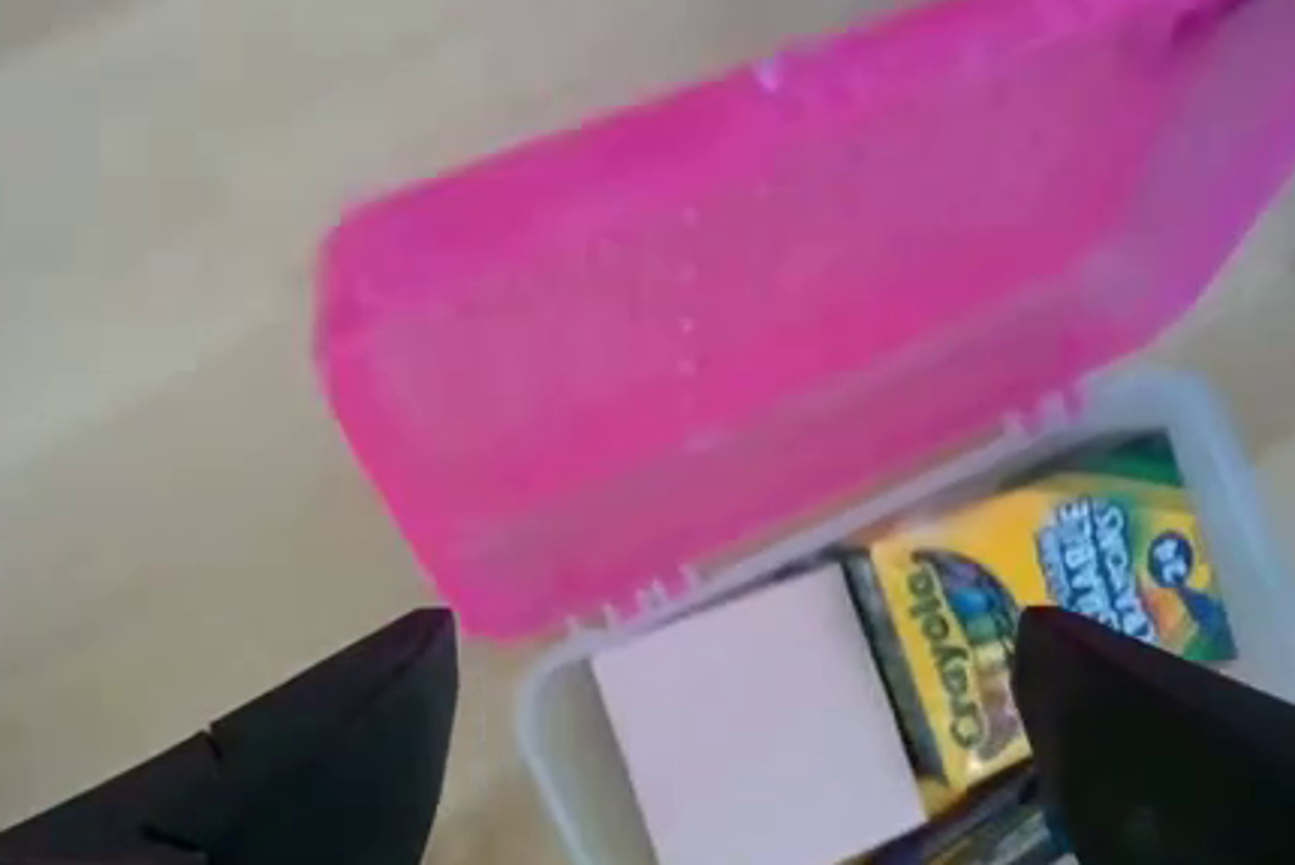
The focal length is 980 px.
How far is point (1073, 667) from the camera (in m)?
0.090
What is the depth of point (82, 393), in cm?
25.9
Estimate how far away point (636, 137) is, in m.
0.149
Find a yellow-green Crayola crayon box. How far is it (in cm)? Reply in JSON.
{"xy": [1082, 541], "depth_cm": 28.6}
